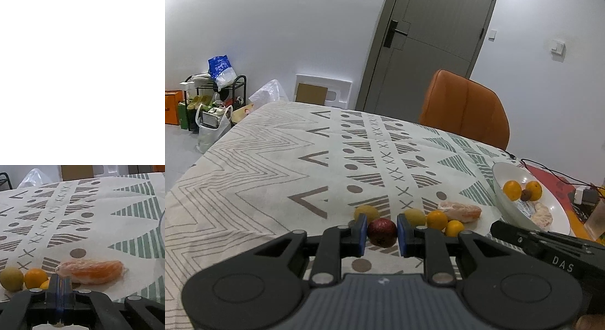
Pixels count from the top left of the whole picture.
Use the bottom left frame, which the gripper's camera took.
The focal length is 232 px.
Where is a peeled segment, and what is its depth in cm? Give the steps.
Pixel: (90, 271)
Endpoints: (55, 271), (123, 273)
Apparent size = √((123 - 55)² + (273 - 271)²) = 68 px
Actual size ≈ 6.9 cm
Depth = focal length · actual size / apparent size = 232 · 6.9 / 68 = 23.5 cm
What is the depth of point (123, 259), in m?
0.24
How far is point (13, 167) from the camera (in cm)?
188.7
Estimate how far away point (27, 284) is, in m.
0.23
